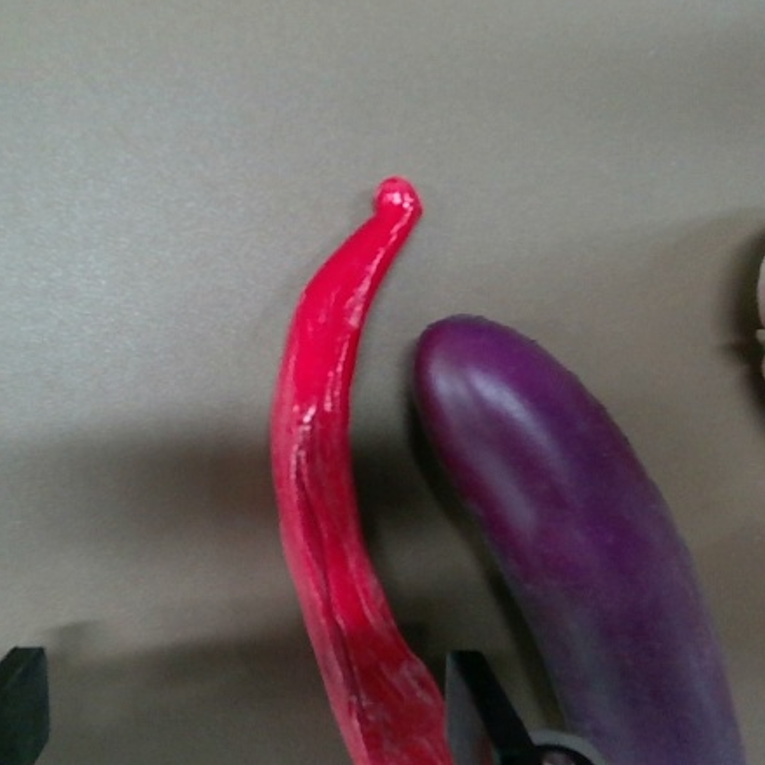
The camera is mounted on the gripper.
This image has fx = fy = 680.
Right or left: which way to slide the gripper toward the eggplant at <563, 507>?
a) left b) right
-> b
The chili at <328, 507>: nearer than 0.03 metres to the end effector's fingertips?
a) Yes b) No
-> b
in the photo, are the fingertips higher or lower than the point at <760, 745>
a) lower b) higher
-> b
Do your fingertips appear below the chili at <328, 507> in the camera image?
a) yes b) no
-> a
